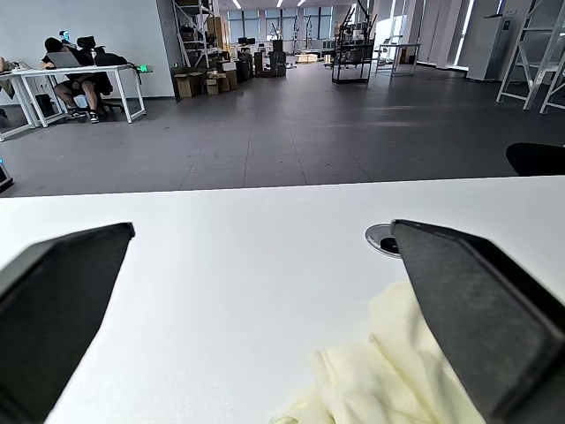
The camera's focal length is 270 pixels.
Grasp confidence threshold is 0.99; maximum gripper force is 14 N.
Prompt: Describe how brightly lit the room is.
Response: Brightly lit

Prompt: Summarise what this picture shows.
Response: Two dark gripper fingers reach over a white table with a crumpled pale yellow cloth on it, in a large room where a person sits at a desk in the background.

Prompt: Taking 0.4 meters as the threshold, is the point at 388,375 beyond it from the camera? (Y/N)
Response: N.

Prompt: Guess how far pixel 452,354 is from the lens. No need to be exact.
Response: Approximately 0.06 meters.

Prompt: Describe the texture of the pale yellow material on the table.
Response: Soft, with creases and folds

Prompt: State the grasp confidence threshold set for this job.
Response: The grasp confidence threshold is 0.99.

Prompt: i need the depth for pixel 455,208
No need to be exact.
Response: Approximately 0.38 meters.

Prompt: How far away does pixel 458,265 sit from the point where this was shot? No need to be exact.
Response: Approximately 0.06 meters.

